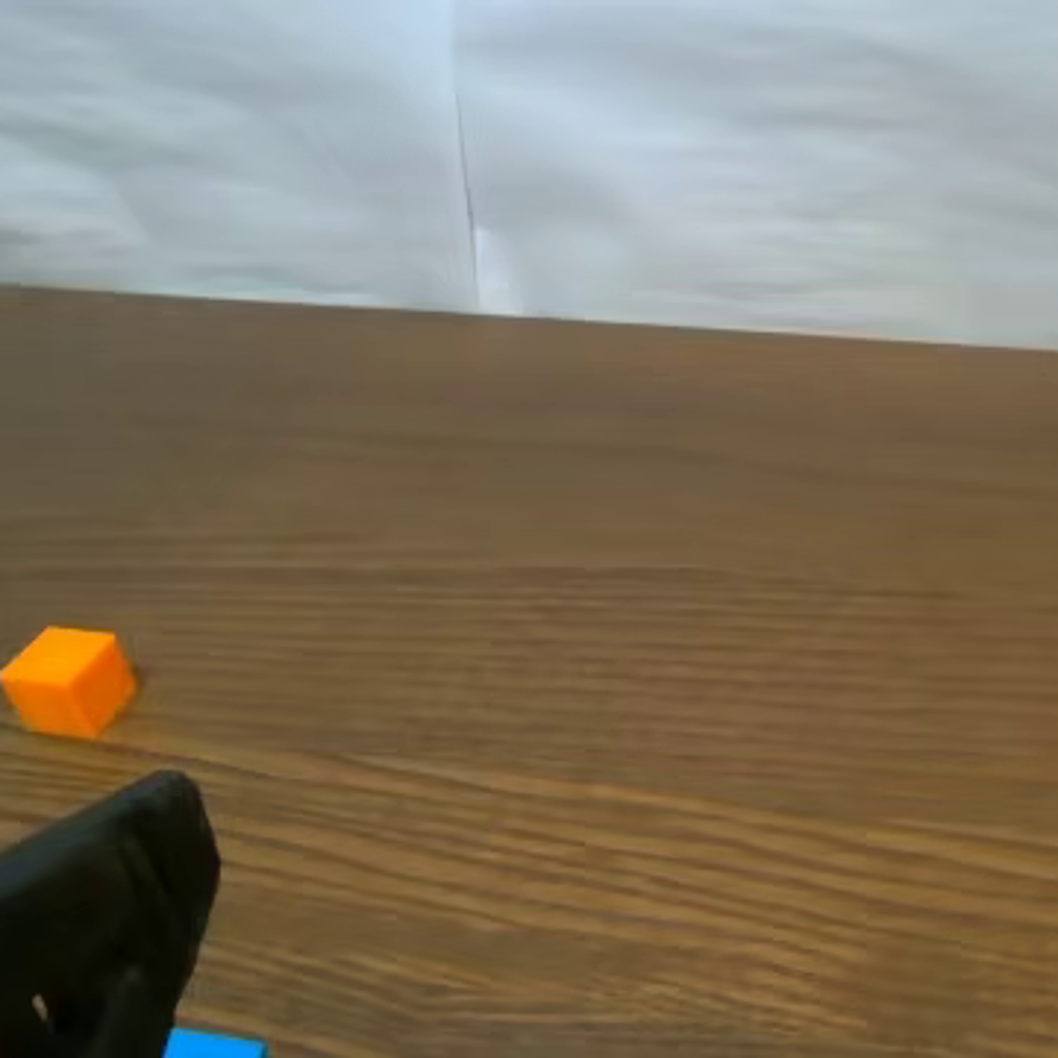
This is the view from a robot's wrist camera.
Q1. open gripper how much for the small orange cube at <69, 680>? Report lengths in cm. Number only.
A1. 4.0

